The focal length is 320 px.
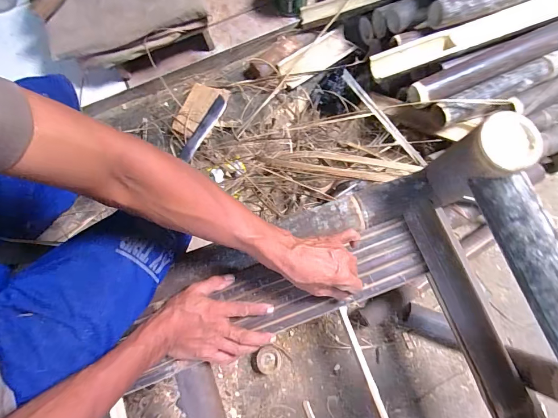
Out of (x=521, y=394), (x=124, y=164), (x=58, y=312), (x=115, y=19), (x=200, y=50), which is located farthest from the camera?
(x=200, y=50)

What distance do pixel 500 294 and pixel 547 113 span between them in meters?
0.464

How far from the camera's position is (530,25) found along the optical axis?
2.299ft

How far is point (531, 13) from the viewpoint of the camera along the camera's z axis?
0.700 metres

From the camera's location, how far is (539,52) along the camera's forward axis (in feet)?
2.314

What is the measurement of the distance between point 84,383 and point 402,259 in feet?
1.536

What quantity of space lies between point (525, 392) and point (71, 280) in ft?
2.231

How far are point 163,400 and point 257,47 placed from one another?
0.973 metres

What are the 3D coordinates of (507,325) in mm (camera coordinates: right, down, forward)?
(559, 284, 777)

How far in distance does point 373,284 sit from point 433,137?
0.479m

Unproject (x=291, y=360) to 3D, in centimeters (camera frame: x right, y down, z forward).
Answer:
(3.3, 38.1, 81.6)

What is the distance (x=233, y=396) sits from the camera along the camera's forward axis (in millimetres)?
802

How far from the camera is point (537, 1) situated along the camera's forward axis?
27.61 inches

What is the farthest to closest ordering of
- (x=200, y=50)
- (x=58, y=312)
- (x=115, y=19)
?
1. (x=200, y=50)
2. (x=115, y=19)
3. (x=58, y=312)

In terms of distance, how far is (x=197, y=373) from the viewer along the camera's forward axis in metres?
0.514

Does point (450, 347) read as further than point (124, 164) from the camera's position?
Yes

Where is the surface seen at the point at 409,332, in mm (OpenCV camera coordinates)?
(330, 312, 809)

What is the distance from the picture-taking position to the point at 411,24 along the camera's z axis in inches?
29.96

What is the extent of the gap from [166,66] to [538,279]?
941 millimetres

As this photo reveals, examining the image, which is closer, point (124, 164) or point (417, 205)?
point (124, 164)

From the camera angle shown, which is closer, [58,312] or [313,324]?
[58,312]

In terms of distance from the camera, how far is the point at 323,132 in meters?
0.885

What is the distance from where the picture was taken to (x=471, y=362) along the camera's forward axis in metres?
0.506
